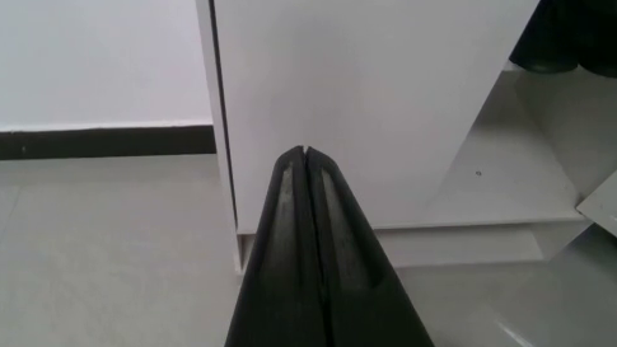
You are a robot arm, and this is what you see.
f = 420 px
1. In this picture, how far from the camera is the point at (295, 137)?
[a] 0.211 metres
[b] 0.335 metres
[b] 0.335 metres
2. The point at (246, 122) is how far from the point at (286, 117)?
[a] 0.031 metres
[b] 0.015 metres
[a] 0.031 metres
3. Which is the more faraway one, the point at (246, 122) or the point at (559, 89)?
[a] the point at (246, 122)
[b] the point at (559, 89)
[b] the point at (559, 89)
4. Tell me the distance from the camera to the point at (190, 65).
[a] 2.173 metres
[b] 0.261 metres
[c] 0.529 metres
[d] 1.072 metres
[c] 0.529 metres
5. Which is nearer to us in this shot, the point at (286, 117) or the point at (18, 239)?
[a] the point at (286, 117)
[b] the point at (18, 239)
[a] the point at (286, 117)
